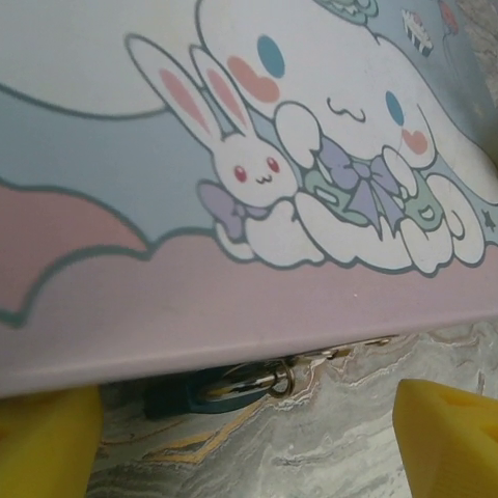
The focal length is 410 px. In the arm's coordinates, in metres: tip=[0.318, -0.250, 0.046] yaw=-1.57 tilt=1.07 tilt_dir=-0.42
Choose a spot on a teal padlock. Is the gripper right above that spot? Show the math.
Teal padlock: at (176, 399)
Going straight down, the gripper lands at: (187, 408)
Offset right in the picture ~ -0.003 m
Offset up in the picture ~ 0.002 m
Picture right, in the arm's axes = (cos(yaw), sin(yaw)) = (cos(-1.57), sin(-1.57)) = (0.001, -1.000)
Picture up, in the arm's axes = (-sin(yaw), cos(yaw)) = (1.000, 0.001)
Move = offset right * picture right + offset up * picture up = -0.003 * (0.001, -1.000) + 0.002 * (1.000, 0.001) = (0.002, 0.003) m
New position = tip + move = (0.318, -0.250) + (0.002, 0.003) = (0.320, -0.247) m
Length of the move = sqrt(0.002**2 + 0.003**2) = 0.004 m
Lined up (within 0.02 m)? 0.004 < 0.02, so yes
